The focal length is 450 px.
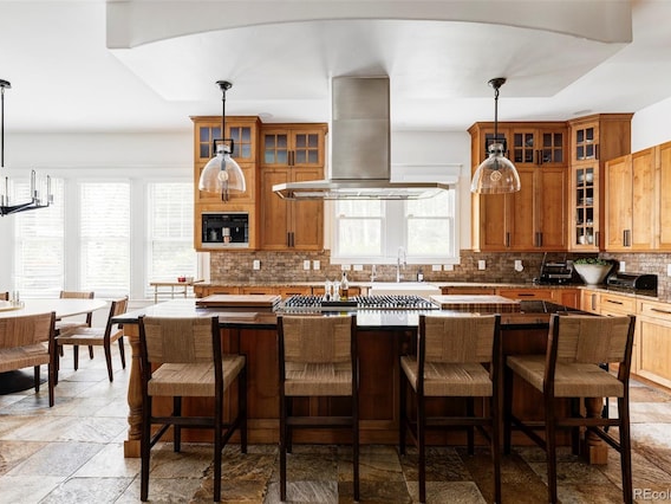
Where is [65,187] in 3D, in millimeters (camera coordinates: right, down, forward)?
(-3741, -892, 6154)

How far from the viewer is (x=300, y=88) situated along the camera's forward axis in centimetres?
343

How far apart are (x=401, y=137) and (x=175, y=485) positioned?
16.1 ft

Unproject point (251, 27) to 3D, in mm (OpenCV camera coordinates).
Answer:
(-478, -1266, 2520)

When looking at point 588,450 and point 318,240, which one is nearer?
point 588,450

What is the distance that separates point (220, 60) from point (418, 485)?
9.29 ft

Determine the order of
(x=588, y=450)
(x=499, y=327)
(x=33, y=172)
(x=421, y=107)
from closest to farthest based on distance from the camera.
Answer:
1. (x=499, y=327)
2. (x=588, y=450)
3. (x=33, y=172)
4. (x=421, y=107)

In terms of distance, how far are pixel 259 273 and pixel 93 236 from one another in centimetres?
242

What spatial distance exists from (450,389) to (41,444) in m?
2.76

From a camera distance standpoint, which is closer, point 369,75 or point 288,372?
point 288,372

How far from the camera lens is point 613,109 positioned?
515 cm

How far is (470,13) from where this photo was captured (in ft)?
8.09

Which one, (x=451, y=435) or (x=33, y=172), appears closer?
(x=451, y=435)

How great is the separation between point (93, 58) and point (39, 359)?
2.53m

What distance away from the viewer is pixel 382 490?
2471 millimetres

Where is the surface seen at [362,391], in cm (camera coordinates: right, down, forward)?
(18, 93, 298)

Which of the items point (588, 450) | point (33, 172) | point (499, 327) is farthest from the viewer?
point (33, 172)

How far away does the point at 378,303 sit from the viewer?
11.1 feet

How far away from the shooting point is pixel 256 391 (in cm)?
299

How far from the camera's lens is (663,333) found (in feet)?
13.5

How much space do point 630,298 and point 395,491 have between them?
3446 mm

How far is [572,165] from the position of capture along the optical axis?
5614 mm

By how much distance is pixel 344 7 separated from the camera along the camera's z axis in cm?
244
